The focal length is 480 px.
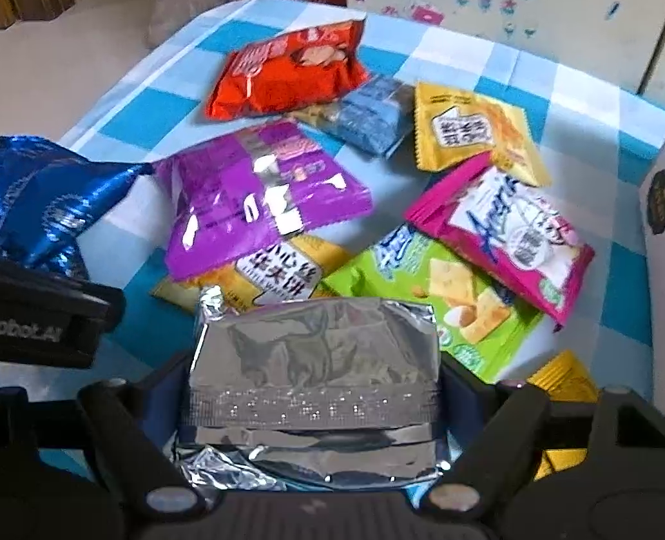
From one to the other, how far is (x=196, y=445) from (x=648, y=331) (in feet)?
0.700

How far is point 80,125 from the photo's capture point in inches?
11.57

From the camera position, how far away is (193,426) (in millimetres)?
109

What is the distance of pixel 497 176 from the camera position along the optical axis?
0.740 feet

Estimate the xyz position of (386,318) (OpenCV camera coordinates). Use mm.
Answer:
(14, 13, 124)

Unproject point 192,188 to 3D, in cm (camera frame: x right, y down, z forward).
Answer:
(-6.0, -3.5, 20.0)

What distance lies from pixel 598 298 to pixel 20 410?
0.774 ft

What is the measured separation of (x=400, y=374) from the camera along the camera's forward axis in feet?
0.381

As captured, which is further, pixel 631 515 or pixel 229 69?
pixel 229 69

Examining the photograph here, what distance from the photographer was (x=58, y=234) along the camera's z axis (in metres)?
0.145

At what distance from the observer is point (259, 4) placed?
1.246 ft

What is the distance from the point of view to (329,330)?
122 mm

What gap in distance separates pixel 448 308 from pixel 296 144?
0.321 feet

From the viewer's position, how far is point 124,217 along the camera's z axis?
0.804 feet

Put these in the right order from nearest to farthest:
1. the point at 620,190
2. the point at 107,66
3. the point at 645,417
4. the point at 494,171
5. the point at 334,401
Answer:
the point at 645,417 → the point at 334,401 → the point at 494,171 → the point at 620,190 → the point at 107,66

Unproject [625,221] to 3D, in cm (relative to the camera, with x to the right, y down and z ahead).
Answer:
(16.9, -2.5, 23.9)

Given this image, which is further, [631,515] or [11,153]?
[11,153]

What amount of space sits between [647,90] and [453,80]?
17.0cm

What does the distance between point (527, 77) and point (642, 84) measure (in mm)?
108

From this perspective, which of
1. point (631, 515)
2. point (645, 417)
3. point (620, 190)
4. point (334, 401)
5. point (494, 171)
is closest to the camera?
point (631, 515)

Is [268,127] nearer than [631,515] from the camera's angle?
No

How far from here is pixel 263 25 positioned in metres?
0.356

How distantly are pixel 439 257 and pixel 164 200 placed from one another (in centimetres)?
14.9
